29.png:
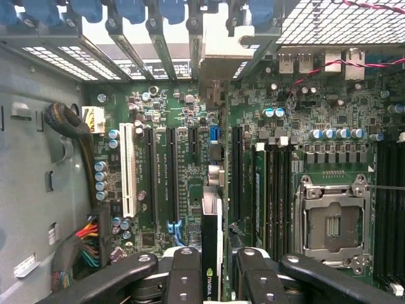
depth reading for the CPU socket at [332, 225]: 245 millimeters.
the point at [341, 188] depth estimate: 237 millimeters.
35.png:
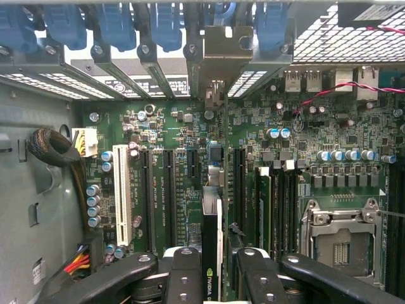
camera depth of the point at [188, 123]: 219 millimeters.
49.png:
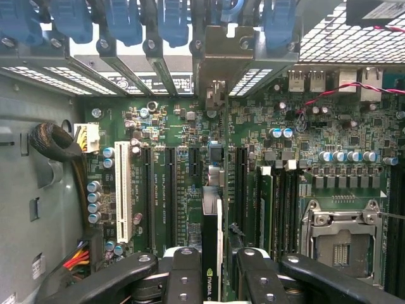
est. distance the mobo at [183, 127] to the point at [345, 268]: 198 millimeters.
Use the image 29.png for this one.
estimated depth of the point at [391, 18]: 155 millimeters.
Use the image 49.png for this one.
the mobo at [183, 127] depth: 219 millimeters.
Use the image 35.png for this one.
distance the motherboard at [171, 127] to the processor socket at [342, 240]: 187 millimeters.
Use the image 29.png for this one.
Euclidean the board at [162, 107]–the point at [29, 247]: 148 millimeters.
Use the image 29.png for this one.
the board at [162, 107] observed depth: 235 millimeters.
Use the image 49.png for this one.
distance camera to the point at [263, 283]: 81 millimeters.
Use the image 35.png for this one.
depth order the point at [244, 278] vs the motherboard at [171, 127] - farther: The motherboard at [171, 127].
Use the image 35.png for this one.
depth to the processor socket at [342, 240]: 227 millimeters.
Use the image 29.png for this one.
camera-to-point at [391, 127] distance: 238 millimeters.
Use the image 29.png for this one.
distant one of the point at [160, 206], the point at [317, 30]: The point at [160, 206].
